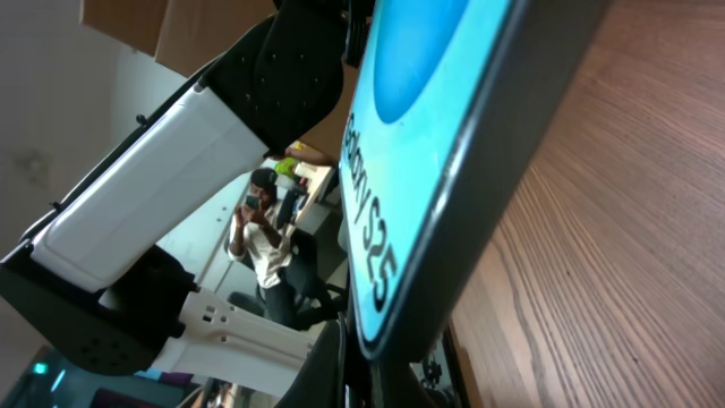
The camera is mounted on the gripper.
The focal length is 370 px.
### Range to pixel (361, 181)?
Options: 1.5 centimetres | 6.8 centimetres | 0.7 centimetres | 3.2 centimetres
6.8 centimetres

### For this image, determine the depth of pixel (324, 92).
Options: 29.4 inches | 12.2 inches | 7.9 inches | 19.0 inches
7.9 inches

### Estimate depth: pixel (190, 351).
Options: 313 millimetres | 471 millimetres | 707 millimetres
313 millimetres

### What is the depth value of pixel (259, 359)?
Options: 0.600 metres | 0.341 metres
0.341 metres

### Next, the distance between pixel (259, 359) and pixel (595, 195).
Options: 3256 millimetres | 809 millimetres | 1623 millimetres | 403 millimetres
403 millimetres

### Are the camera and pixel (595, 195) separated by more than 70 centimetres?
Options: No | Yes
No

